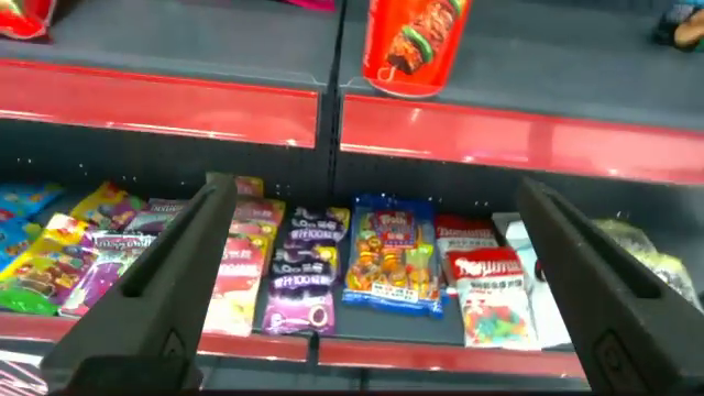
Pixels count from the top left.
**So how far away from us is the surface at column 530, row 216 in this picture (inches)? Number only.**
4.6

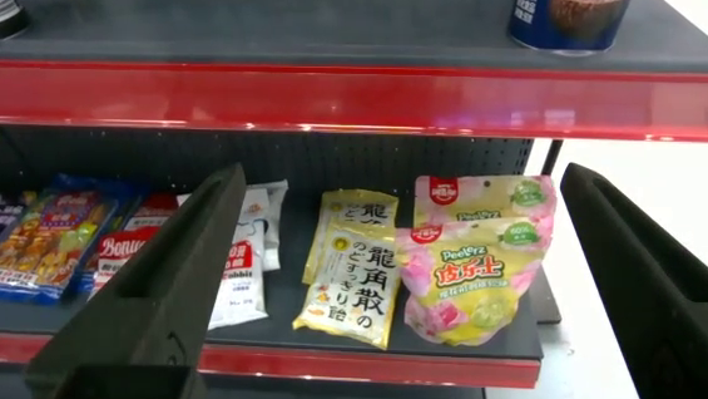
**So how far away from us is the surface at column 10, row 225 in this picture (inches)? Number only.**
27.5

